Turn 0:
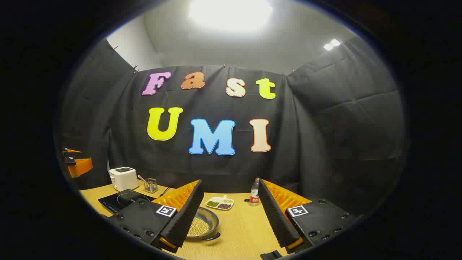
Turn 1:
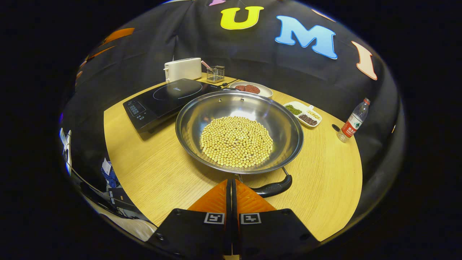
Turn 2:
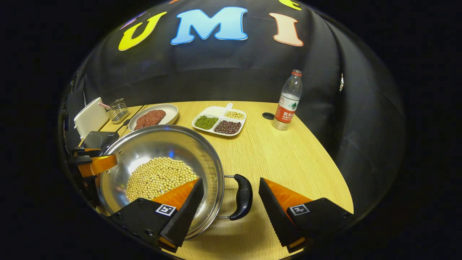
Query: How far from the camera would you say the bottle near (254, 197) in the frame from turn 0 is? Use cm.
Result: 57.8
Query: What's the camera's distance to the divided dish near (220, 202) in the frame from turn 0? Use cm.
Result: 60.0
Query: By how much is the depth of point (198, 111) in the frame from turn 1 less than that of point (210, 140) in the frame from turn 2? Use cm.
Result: 5.3
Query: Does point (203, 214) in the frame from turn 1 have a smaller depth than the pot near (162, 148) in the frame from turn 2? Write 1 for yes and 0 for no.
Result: 1
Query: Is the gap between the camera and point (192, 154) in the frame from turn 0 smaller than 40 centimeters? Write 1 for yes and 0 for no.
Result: 0
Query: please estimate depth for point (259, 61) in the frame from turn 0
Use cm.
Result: 181.5
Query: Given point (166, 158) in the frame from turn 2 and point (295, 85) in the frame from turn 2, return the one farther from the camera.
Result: point (295, 85) in the frame from turn 2
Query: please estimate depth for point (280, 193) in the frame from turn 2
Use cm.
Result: 9.9
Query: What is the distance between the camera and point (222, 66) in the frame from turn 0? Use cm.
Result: 109.4
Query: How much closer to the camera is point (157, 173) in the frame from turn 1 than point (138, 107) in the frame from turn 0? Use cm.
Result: 66.8
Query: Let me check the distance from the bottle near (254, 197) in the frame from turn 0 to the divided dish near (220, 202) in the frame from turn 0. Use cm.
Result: 21.9
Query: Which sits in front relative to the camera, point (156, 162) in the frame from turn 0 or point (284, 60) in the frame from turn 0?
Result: point (156, 162) in the frame from turn 0
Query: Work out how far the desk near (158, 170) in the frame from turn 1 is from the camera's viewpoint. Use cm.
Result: 18.9
